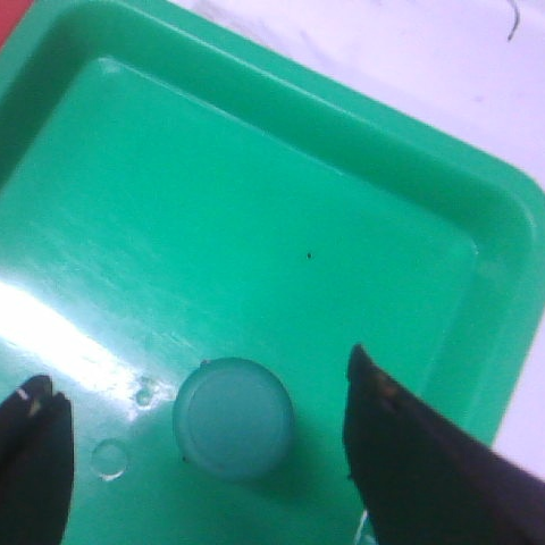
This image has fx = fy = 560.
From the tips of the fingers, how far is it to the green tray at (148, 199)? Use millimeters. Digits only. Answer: 175
